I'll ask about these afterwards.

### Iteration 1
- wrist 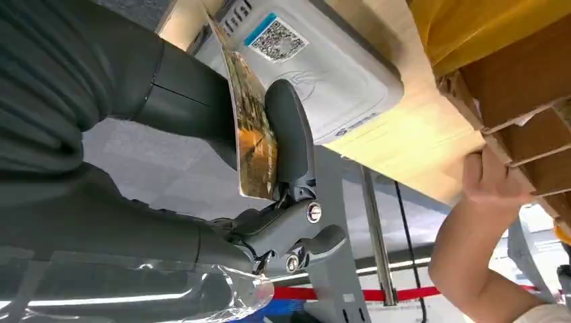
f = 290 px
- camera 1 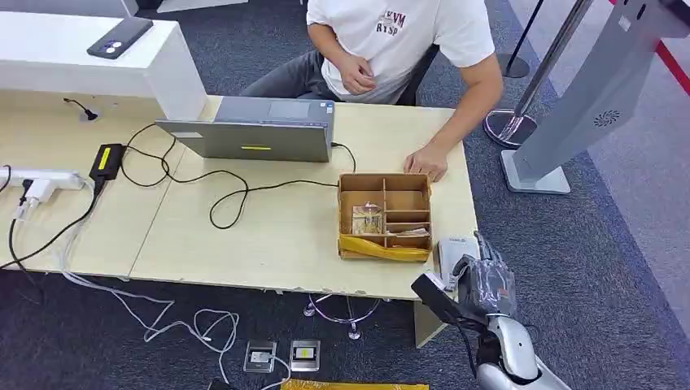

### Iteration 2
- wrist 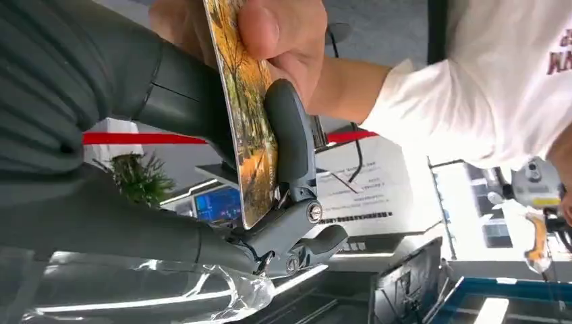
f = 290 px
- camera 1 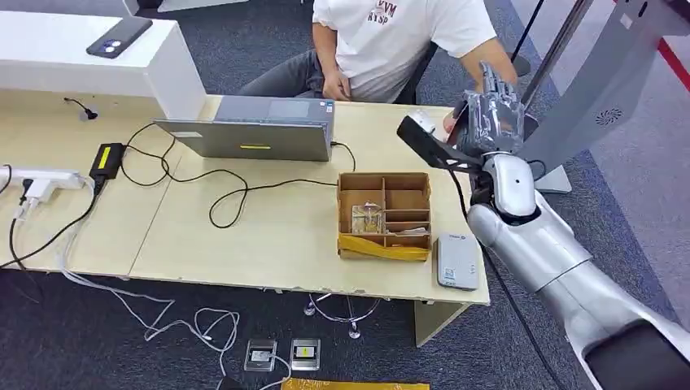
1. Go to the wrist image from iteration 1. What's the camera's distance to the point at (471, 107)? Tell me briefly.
Somewhere near 0.13 metres.
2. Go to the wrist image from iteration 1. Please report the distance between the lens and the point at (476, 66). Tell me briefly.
Depth: 0.15 metres.
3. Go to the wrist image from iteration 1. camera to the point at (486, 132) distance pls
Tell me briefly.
0.14 metres, roughly.
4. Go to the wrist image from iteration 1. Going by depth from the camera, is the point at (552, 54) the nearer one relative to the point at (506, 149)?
yes
